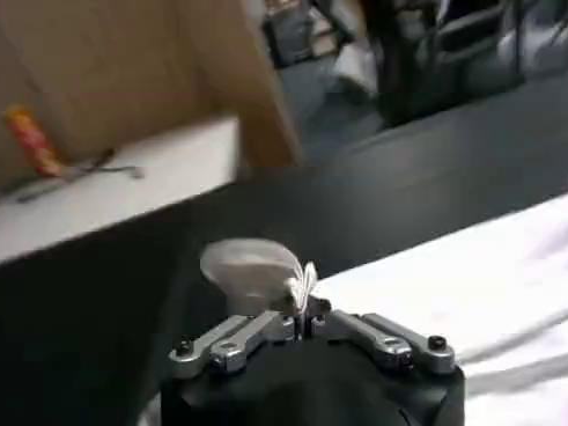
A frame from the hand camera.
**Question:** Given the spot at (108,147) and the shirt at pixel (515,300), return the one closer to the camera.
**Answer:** The shirt at pixel (515,300).

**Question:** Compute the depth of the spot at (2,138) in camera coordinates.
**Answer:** 1331 millimeters.

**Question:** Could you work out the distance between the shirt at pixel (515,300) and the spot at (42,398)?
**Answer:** 406 millimeters.

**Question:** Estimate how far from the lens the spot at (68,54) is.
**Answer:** 1198 millimeters.

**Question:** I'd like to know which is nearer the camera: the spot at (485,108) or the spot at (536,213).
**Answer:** The spot at (536,213).

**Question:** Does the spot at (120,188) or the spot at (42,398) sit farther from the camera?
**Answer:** The spot at (120,188).

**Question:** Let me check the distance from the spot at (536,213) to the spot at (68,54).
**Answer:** 1347 millimeters.

